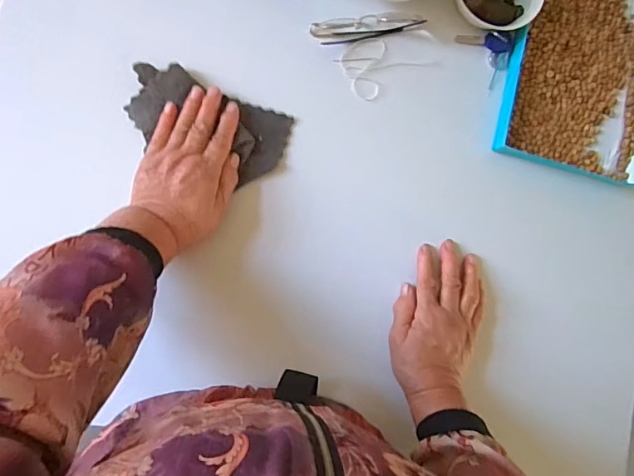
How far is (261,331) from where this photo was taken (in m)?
0.51

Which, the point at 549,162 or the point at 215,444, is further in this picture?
the point at 549,162

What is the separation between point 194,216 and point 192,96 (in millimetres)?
130

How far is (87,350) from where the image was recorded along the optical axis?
346mm

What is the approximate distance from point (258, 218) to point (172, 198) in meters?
0.10

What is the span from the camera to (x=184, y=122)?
0.48m

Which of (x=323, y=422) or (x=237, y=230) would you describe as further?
(x=237, y=230)

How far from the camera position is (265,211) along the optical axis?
511 mm

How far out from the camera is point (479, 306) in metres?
0.51

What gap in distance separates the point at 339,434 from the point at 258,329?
0.783 ft

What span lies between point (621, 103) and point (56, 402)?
2.080 ft

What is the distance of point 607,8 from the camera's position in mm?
522

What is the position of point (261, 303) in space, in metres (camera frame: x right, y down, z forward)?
(-0.059, 0.068, 0.511)

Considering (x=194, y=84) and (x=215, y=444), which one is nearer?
(x=215, y=444)

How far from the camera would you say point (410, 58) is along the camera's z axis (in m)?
0.52

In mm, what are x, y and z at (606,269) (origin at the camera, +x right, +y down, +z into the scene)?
(353, 37, 549)

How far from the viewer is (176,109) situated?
0.48 metres

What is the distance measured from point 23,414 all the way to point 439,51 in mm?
504

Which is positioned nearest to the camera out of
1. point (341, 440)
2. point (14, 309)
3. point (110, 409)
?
point (341, 440)

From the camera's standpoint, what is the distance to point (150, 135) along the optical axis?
0.48 metres

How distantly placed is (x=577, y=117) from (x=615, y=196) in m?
0.11

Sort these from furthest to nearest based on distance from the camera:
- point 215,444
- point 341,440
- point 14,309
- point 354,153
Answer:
point 354,153 > point 14,309 > point 341,440 > point 215,444

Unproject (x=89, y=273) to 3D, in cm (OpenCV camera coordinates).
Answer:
(-16.7, 2.4, 35.7)
